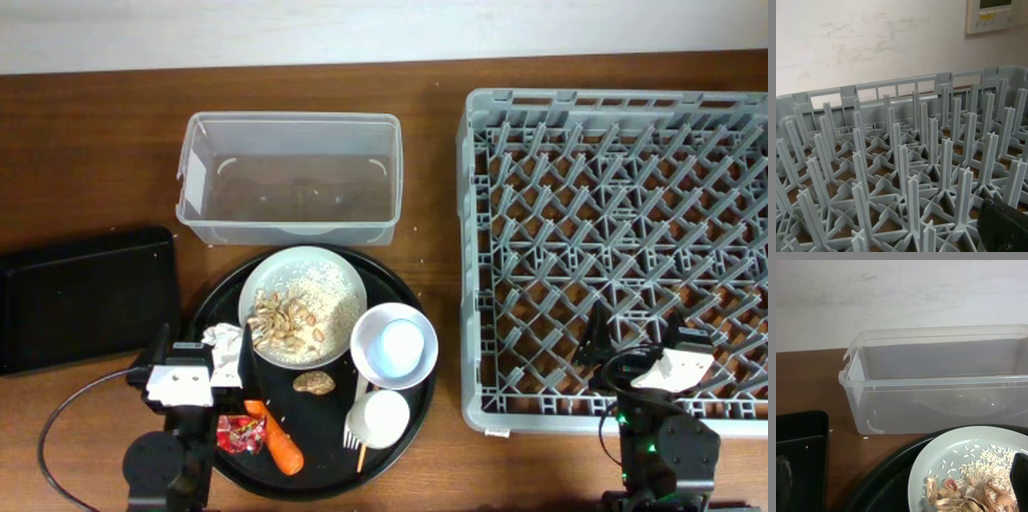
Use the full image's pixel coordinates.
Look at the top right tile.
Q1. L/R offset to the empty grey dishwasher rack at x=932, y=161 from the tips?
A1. Something like 89 millimetres to the right.

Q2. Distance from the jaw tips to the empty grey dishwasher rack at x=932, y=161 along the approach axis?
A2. Around 226 millimetres forward.

